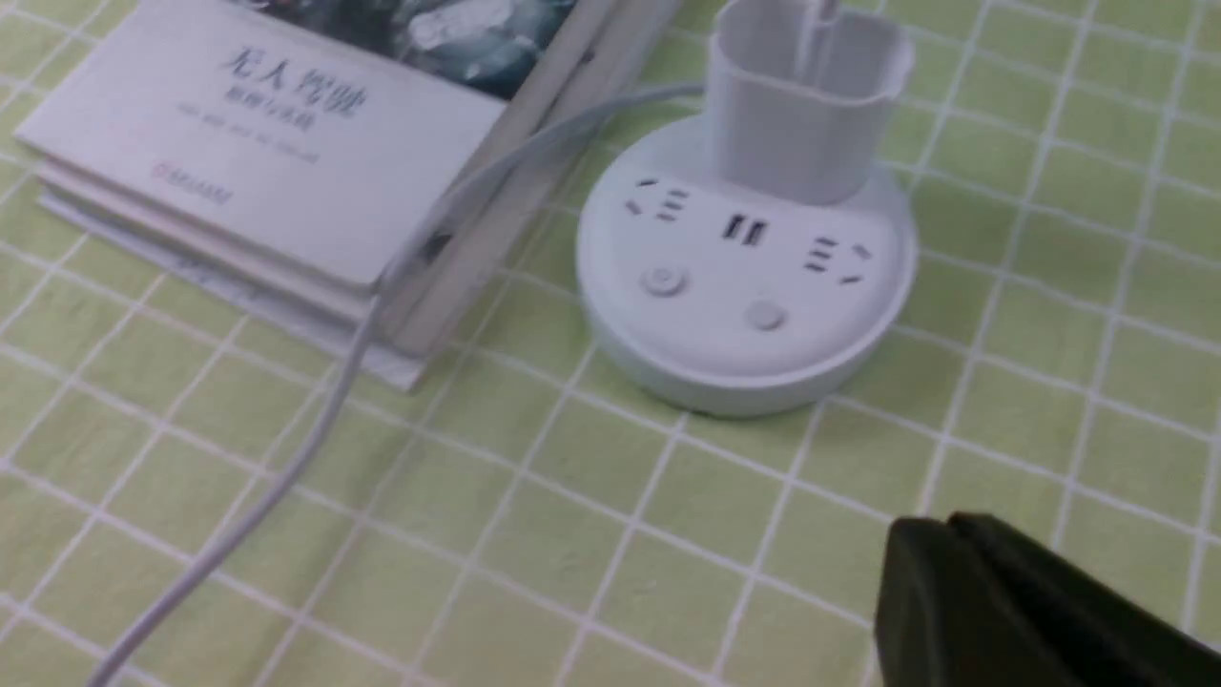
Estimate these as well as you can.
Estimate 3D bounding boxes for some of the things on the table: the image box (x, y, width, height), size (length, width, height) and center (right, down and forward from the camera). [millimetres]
1. round white power strip: [577, 117, 341, 300]; [127, 115, 33]; [49, -27, 348] mm

